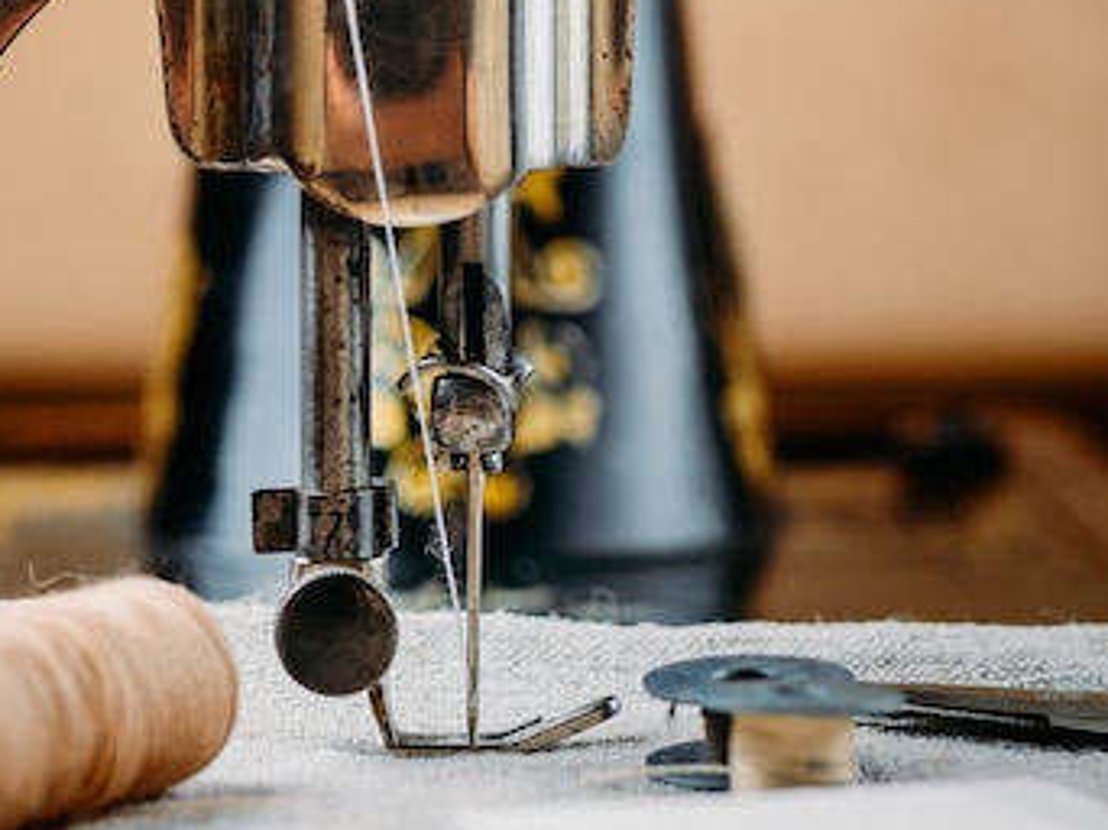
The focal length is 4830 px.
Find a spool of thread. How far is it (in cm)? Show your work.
Location: (772, 718)
Endpoints: (649, 692), (899, 705)
Apparent span = sqrt((899 - 649)^2 + (705 - 692)^2) = 250 px
Actual span ≈ 2.1 cm
Depth = focal length * actual span / apparent span = 4830 * 2.1 / 250 = 40.6 cm
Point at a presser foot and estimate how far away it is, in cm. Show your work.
Location: (490, 737)
Endpoints: (383, 734), (617, 711)
Apparent span = sqrt((617 - 383)^2 + (734 - 711)^2) = 235 px
Actual span ≈ 2.1 cm
Depth = focal length * actual span / apparent span = 4830 * 2.1 / 235 = 43.2 cm
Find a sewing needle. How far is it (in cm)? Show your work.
Location: (474, 591)
Endpoints: (471, 747), (474, 455)
Apparent span = sqrt((474 - 471)^2 + (747 - 455)^2) = 292 px
Actual span ≈ 2.6 cm
Depth = focal length * actual span / apparent span = 4830 * 2.6 / 292 = 43.0 cm
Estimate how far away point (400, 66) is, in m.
0.423
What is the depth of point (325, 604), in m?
0.423
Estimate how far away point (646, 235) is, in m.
0.568
